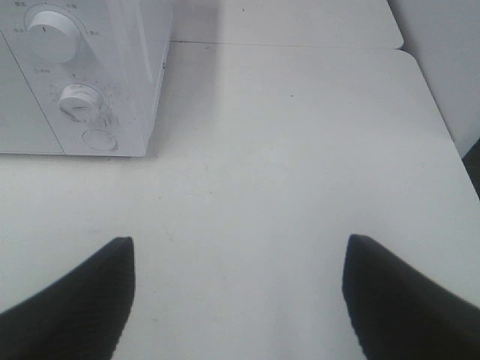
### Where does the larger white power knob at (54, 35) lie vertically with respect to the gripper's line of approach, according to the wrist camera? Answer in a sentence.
To bring the jaws onto the larger white power knob at (54, 35) vertically in the wrist view, the gripper should travel 6.2 cm up.

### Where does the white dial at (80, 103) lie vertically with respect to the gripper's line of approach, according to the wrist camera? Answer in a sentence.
To bring the jaws onto the white dial at (80, 103) vertically in the wrist view, the gripper should travel 0.2 cm up.

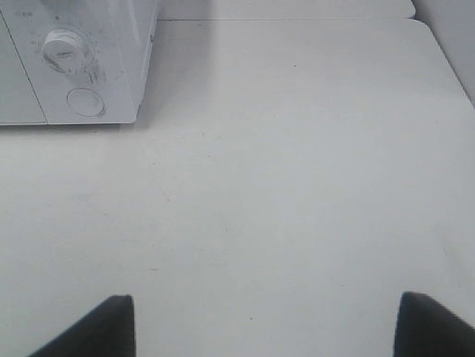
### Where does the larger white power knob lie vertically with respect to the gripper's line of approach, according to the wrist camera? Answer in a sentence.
To bring the jaws onto the larger white power knob vertically in the wrist view, the gripper should travel 5.2 cm up.

